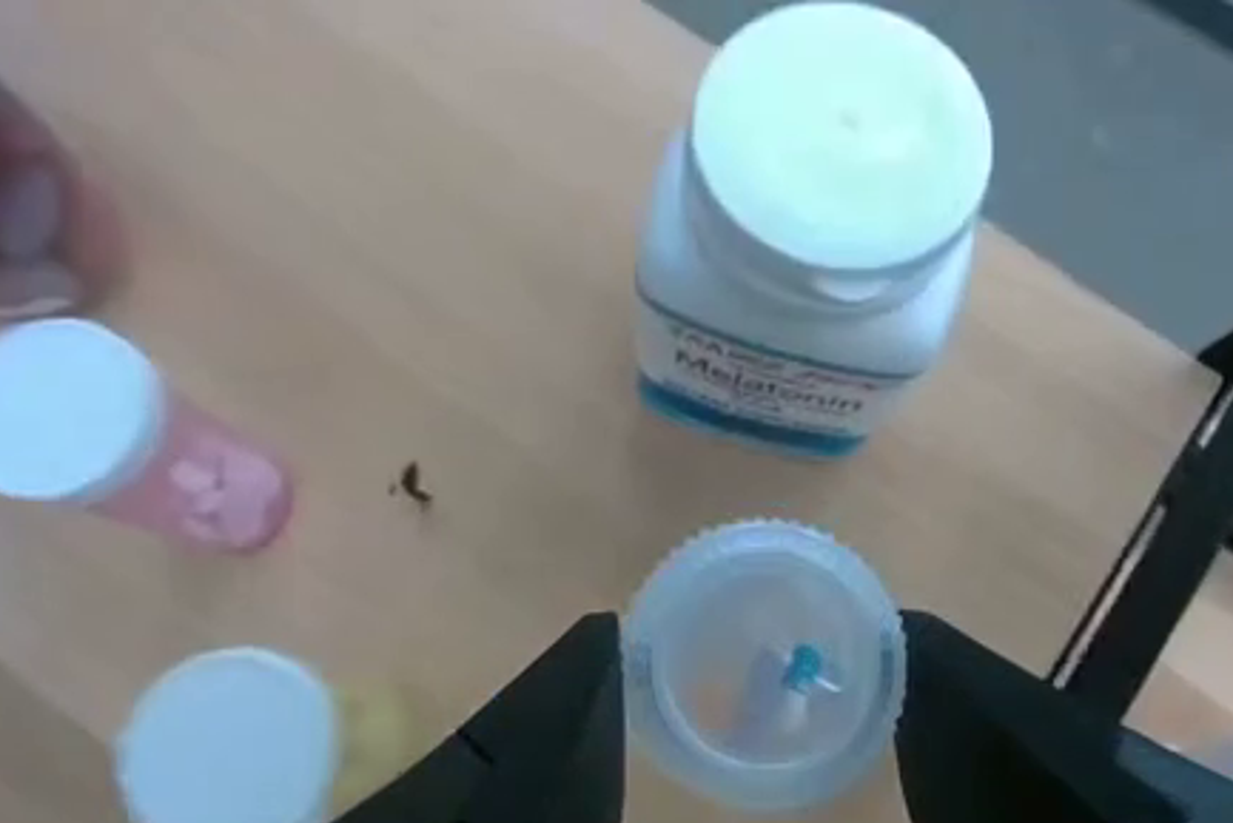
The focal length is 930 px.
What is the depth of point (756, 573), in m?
0.11
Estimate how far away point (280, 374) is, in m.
0.19
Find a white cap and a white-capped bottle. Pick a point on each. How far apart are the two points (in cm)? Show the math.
White cap: at (55, 414), depth ≈ 12.7 cm
White-capped bottle: at (807, 232), depth ≈ 11.6 cm
Offset across the image ≈ 10.4 cm
Depth offset = 12.7 - 11.6 = 1.1 cm
Straight-line distance = √(offset across the image² + depth offset²) = √(10.4² + 1.1²) = 10.5 cm
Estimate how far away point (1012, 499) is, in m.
0.20
